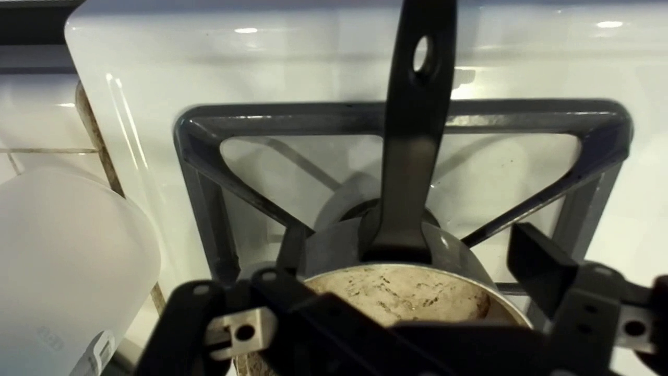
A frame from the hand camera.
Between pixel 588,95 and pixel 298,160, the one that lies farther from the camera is pixel 298,160.
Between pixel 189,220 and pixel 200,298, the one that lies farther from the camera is pixel 189,220.
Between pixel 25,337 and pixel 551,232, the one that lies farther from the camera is pixel 551,232.
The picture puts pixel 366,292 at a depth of 25 cm.
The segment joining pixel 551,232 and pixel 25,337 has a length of 31 cm.
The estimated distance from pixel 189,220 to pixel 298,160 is 9 cm.
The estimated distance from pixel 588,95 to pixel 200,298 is 22 cm.
